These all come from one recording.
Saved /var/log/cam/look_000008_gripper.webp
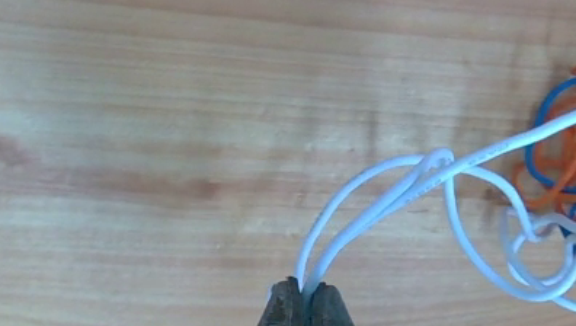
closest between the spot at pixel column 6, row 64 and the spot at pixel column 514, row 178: the spot at pixel column 6, row 64
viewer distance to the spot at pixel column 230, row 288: 200 millimeters
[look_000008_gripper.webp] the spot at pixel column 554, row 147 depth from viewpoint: 200 millimeters
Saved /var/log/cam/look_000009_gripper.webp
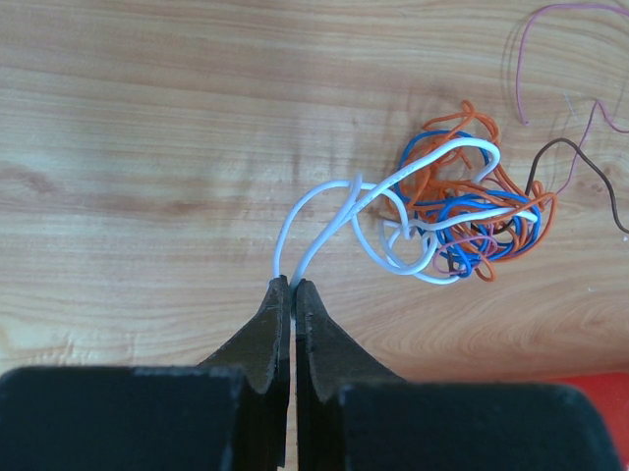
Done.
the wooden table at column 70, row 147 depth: 162 millimeters
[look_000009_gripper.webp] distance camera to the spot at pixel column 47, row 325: 184 millimeters
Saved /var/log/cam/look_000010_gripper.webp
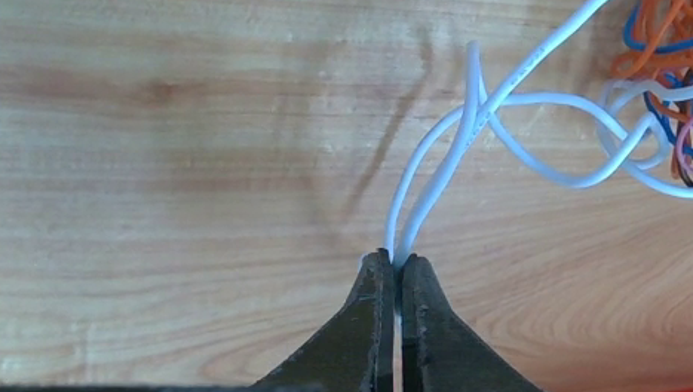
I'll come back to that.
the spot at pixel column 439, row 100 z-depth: 175 millimeters
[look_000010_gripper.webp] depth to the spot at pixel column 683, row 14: 170 millimeters
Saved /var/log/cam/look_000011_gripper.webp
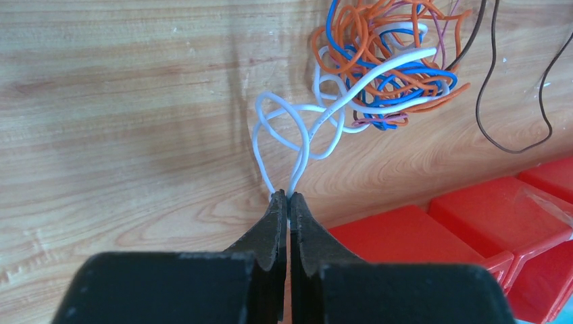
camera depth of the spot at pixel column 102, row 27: 114 millimeters
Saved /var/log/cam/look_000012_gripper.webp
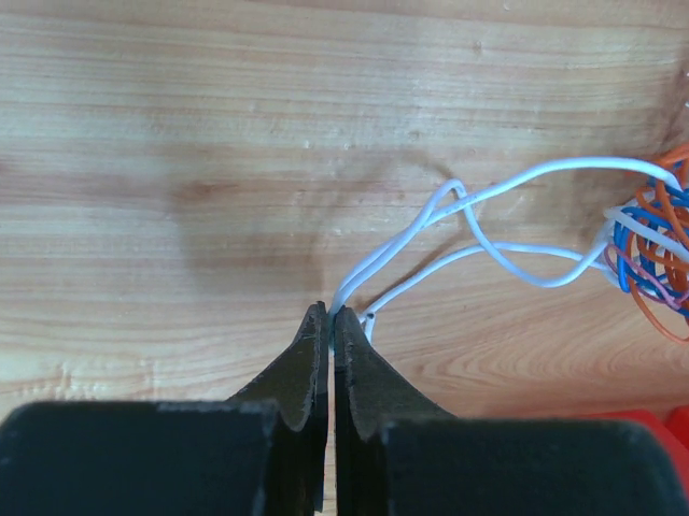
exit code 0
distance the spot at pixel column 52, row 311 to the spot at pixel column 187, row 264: 45 millimeters
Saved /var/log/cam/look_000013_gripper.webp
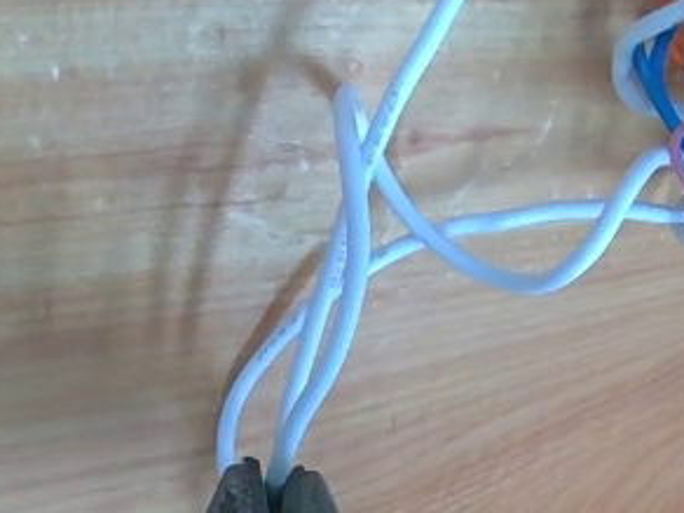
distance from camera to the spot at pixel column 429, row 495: 184 millimeters
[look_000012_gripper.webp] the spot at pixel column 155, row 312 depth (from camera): 151 millimeters
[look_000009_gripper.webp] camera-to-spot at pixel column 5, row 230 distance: 164 millimeters
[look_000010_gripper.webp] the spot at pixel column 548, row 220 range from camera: 202 millimeters
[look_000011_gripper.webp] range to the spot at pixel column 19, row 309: 151 millimeters
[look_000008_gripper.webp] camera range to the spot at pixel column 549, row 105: 199 millimeters
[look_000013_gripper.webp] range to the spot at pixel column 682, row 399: 201 millimeters
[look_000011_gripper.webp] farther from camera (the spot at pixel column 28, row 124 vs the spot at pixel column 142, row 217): the spot at pixel column 142, row 217
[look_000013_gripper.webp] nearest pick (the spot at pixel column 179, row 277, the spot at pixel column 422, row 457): the spot at pixel column 179, row 277
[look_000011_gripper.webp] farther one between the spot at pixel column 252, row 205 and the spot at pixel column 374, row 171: the spot at pixel column 374, row 171
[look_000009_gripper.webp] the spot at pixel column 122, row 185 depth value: 173 millimeters
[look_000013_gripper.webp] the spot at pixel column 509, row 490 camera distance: 192 millimeters
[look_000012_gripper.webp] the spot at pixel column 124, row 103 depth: 117 millimeters
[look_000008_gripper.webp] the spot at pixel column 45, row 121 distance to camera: 176 millimeters
